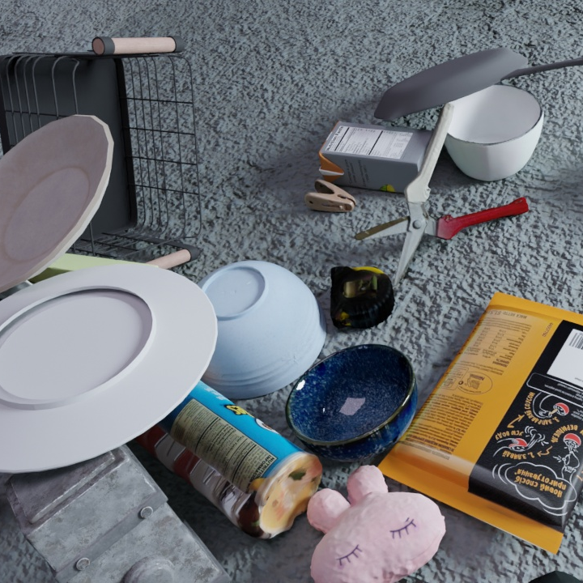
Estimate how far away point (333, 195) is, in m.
0.853
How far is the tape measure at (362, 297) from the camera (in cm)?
74.1
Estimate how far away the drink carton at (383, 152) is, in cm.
87.4
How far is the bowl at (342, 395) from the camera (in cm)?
63.1
